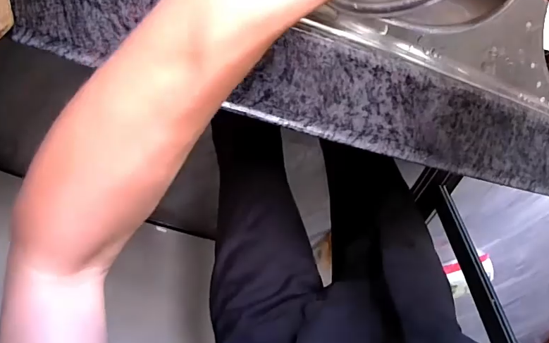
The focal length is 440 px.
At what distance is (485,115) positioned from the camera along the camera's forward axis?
37.1 cm

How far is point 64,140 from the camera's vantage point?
0.190 meters

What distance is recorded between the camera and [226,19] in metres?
0.163

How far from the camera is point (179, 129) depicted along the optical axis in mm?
192

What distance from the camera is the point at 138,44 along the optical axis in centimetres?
17.8

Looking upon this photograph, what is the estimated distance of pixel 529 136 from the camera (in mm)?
391

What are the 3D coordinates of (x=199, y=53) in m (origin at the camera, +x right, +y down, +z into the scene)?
(-0.031, -0.047, 0.170)

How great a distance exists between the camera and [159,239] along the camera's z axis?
150.2 cm

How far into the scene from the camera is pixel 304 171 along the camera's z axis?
1.404 meters

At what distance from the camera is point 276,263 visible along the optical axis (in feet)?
1.969
